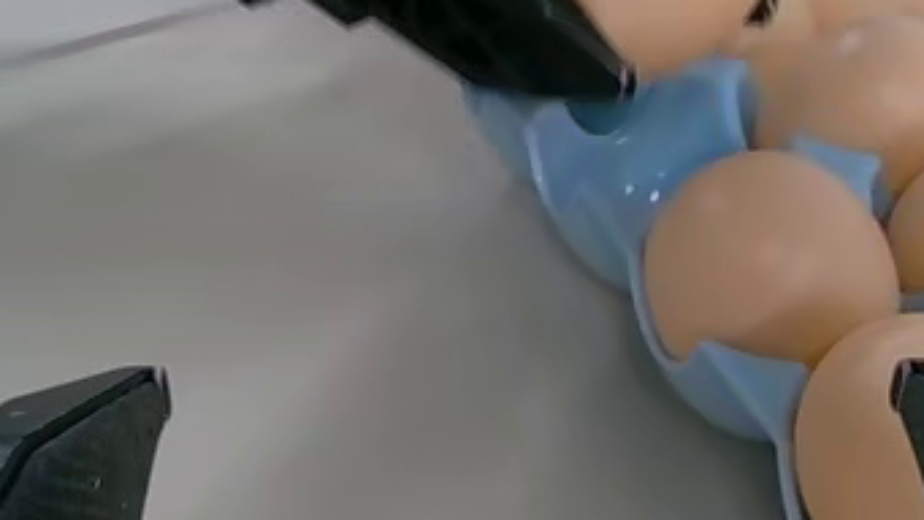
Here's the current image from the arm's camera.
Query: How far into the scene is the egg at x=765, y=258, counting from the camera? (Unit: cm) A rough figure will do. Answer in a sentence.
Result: The egg at x=765, y=258 sits 17 cm from the camera.
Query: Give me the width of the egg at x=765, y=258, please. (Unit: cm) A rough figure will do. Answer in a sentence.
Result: For the egg at x=765, y=258, the width is 4 cm.
